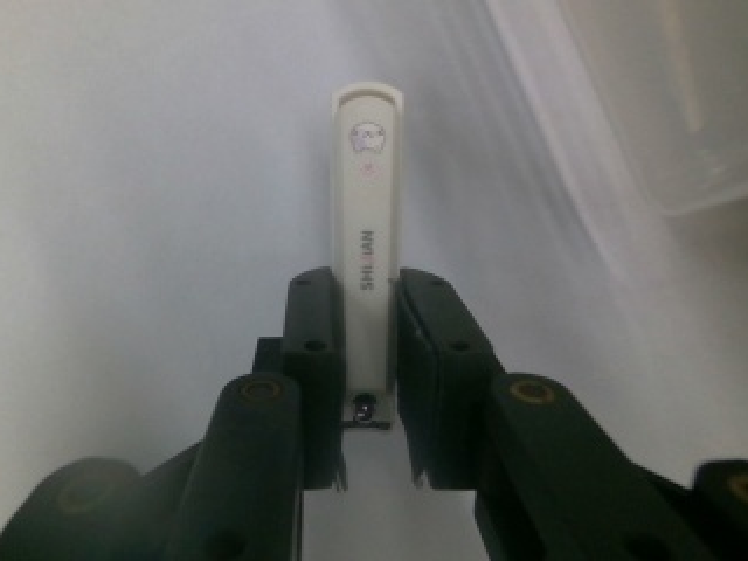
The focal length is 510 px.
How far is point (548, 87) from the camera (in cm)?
12.5
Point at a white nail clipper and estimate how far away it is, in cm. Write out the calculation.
Pixel: (365, 101)
Edge pixels: (366, 82), (366, 426)
Size in pixels = 426 − 82 = 344 px
Real size ≈ 6.0 cm
Distance from the camera = focal length × real size ÷ size in pixels = 510 × 6.0 ÷ 344 = 8.9 cm
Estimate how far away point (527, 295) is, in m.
0.123
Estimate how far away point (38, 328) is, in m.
0.133
